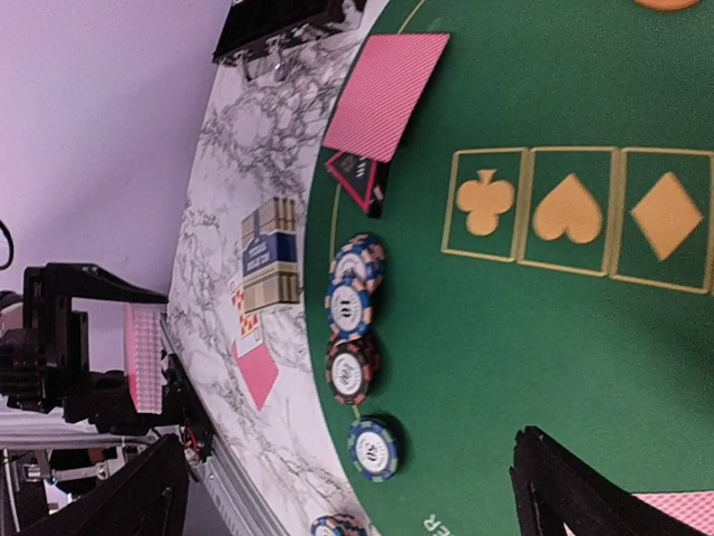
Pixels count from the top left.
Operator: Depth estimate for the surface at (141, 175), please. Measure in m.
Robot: Its depth is about 0.570 meters.
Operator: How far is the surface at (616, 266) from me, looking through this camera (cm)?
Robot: The surface at (616, 266) sits about 13.2 centimeters away.
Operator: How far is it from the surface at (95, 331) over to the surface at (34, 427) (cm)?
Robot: Estimated: 27.4 centimeters.
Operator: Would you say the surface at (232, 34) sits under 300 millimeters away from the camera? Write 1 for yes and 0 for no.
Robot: 0
